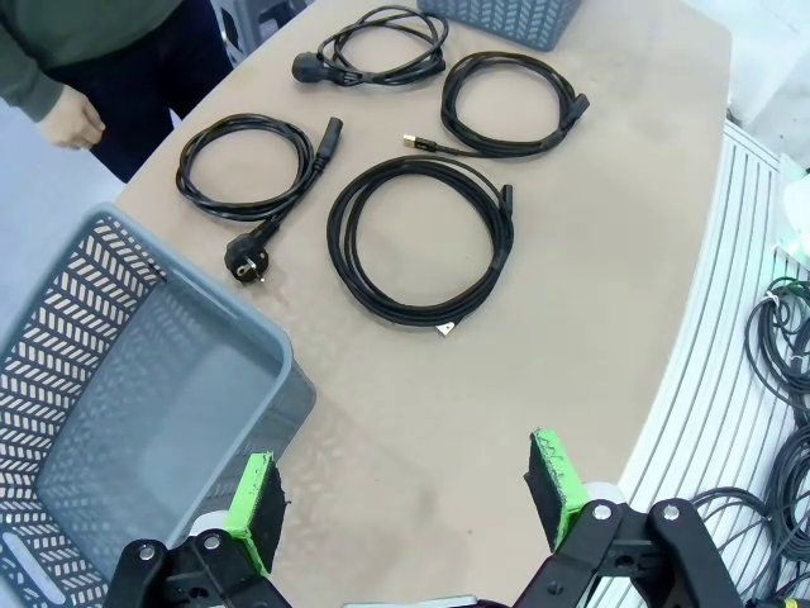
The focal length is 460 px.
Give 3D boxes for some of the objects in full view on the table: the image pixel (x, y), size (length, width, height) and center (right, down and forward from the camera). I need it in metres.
- black power cord: [246, 257]; [0.188, 0.184, 0.030]; [-0.179, -0.126, 0.429] m
- coiled black cable: [272, 209]; [0.164, 0.142, 0.017]; [-0.167, -0.146, 0.444] m
- black power cord: [495, 207]; [0.180, 0.163, 0.019]; [0.016, -0.068, 0.414] m
- black power cord: [573, 105]; [0.193, 0.157, 0.027]; [0.112, -0.217, 0.462] m

